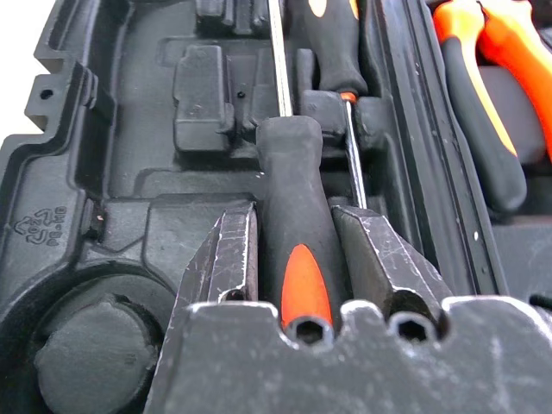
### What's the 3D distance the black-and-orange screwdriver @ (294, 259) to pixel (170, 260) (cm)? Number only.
4.6

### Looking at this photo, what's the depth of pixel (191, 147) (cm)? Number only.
12.3

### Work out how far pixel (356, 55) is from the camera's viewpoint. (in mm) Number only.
145

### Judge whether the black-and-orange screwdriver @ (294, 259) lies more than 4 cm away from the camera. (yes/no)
Yes

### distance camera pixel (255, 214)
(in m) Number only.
0.095

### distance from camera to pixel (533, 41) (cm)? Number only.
14.2

